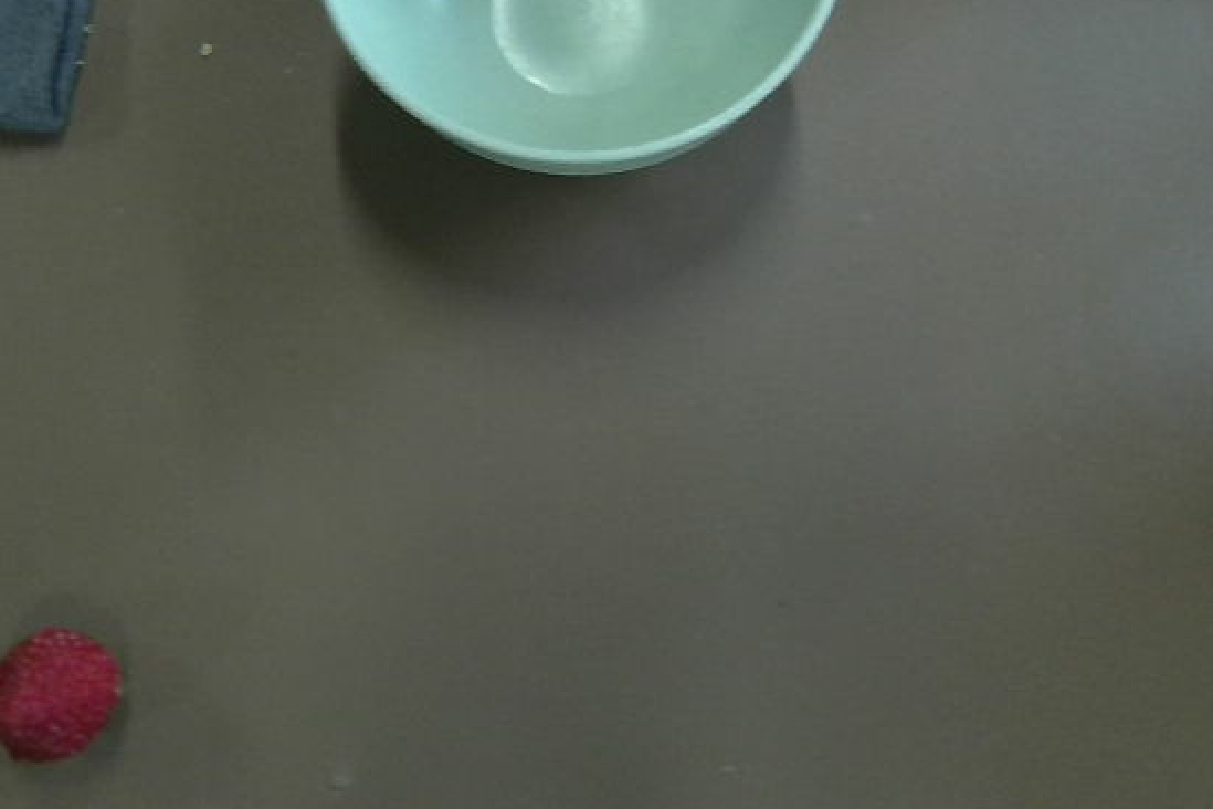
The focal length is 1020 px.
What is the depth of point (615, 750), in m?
0.266
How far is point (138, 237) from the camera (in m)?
0.303
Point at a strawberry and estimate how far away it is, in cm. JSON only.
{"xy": [54, 692], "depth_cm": 25.5}
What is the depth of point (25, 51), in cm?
30.2
